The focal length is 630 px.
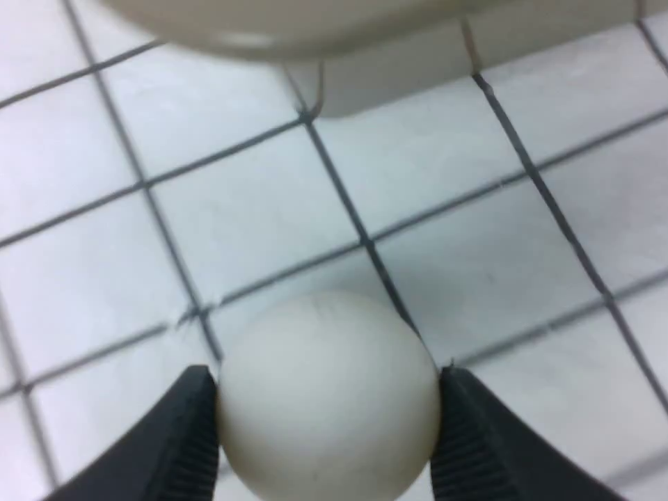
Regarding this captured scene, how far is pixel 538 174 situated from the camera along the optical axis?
154 millimetres

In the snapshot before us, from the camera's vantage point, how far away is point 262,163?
0.152 m

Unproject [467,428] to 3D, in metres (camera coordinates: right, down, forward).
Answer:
(0.021, 0.027, 0.097)

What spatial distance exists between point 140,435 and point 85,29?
0.385 feet

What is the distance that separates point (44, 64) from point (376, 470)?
130 millimetres

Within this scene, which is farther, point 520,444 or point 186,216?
point 186,216

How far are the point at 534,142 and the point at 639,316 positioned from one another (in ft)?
0.155

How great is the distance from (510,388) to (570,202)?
0.047 m

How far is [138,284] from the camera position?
14.6 cm

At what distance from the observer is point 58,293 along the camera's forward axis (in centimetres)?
14.4

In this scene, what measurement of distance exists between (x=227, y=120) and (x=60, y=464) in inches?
3.45

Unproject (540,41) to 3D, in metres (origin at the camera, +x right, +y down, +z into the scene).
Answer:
(0.051, -0.052, 0.159)

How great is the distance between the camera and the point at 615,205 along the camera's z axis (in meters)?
0.153

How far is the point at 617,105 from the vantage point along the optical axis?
16.0cm

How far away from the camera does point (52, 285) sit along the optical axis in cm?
14.4

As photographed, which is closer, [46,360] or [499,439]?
[499,439]

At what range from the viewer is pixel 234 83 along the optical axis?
15.8 cm

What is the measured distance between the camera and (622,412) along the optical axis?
14.1 cm

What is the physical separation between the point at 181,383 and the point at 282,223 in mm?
53

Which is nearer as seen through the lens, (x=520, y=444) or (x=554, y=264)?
(x=520, y=444)

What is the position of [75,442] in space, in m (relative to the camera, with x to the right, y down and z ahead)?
(-0.057, 0.042, 0.136)
